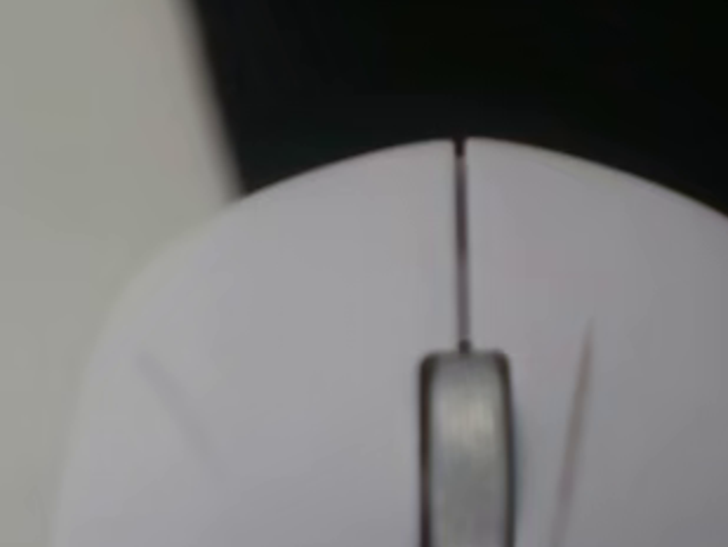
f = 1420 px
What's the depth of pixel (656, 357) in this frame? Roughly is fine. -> 4 inches
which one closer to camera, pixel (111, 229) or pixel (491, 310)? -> pixel (491, 310)
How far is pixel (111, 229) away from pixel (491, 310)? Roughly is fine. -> 4 inches
